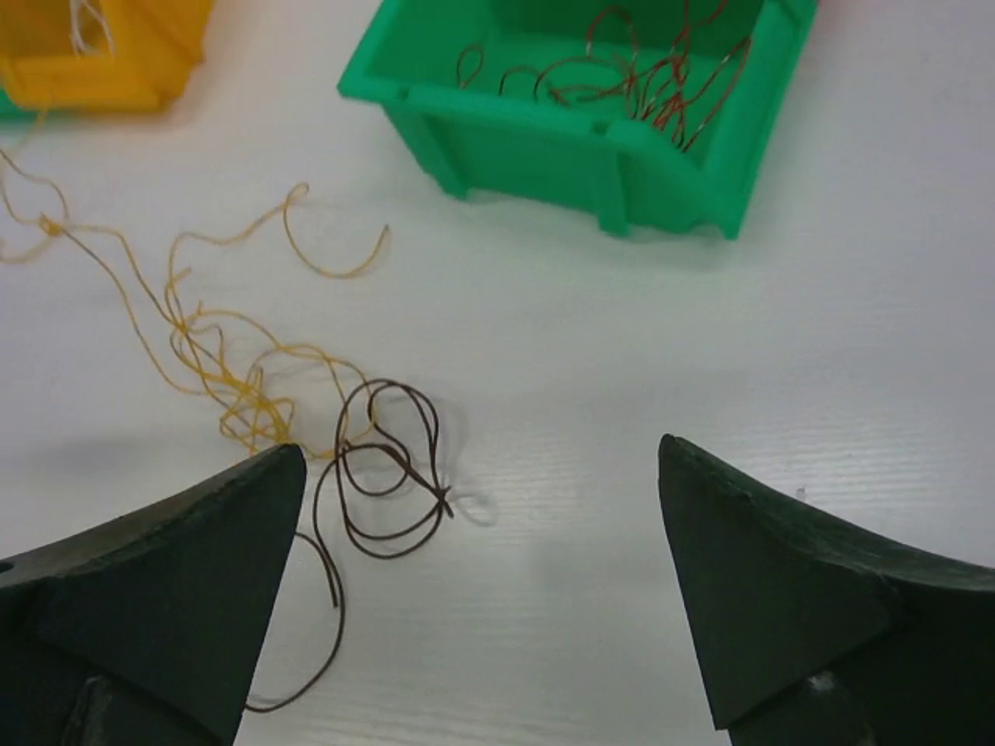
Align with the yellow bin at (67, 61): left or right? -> left
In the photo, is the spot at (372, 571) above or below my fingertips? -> Below
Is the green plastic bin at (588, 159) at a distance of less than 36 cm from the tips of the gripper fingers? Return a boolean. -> True
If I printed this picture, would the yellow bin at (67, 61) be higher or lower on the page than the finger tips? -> Higher
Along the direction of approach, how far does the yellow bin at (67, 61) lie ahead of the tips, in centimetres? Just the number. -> 32
